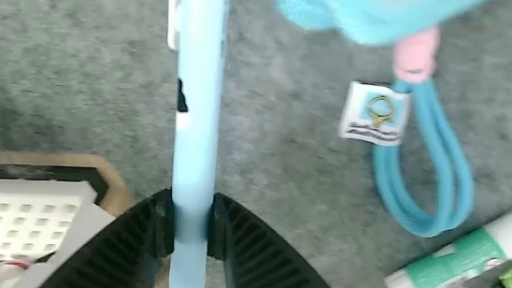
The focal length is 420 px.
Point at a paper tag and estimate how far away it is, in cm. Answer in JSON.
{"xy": [374, 113], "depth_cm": 20.2}
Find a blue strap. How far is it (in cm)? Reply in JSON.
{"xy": [436, 166], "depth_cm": 21.3}
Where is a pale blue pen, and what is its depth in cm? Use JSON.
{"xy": [199, 54], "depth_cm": 10.7}
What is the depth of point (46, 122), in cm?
20.2
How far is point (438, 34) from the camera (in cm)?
18.9
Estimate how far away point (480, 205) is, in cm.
22.5
